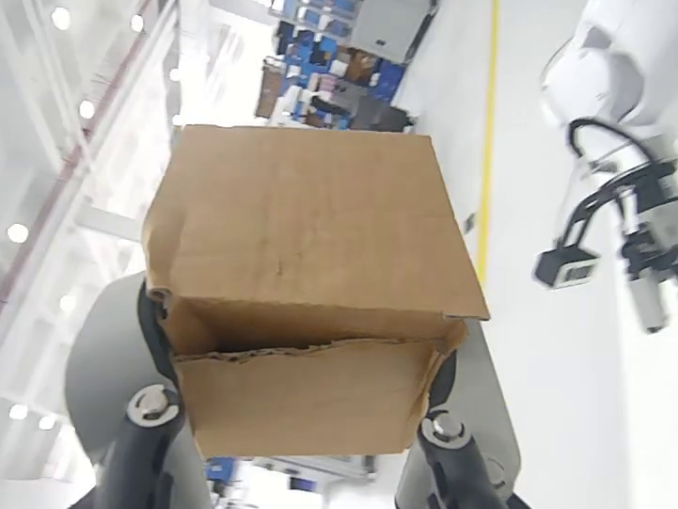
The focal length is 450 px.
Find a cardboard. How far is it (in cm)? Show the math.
Position in the image: (313, 278)
Edges: (149, 292), (478, 287)
Apparent size = sqrt((478 - 149)^2 + (292 - 287)^2) = 329 px
Real size: about 7.4 cm
Depth = focal length * real size / apparent size = 450 * 7.4 / 329 = 10.1 cm
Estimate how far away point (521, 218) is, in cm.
228.6
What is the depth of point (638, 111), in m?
0.387
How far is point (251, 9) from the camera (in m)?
7.251
